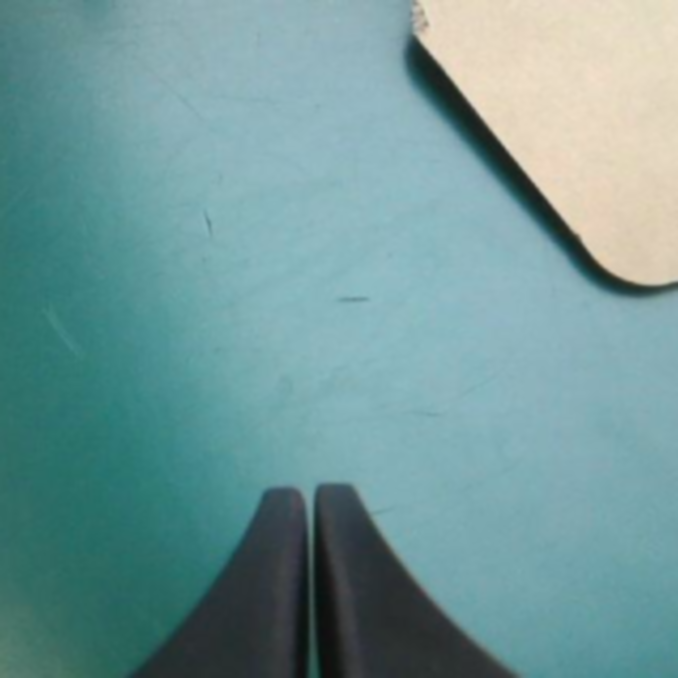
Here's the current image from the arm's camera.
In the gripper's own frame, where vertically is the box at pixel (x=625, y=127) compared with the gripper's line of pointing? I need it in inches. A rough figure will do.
Up by 2 inches

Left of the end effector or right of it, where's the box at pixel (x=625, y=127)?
Right

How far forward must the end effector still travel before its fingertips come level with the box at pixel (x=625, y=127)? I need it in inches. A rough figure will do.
6 inches

